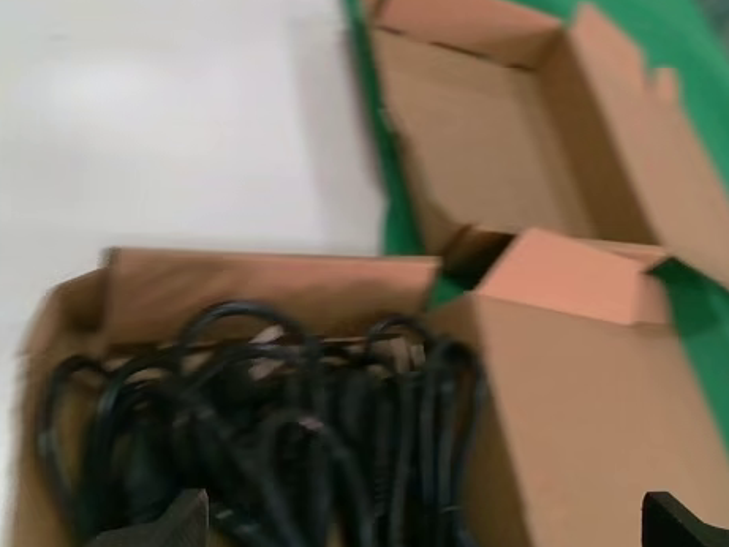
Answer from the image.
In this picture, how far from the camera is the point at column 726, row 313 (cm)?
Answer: About 49.6 centimetres
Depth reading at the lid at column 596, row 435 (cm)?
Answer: About 38.5 centimetres
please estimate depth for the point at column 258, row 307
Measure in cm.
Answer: About 28.8 centimetres
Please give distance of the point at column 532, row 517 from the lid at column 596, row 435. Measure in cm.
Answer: About 9.6 centimetres
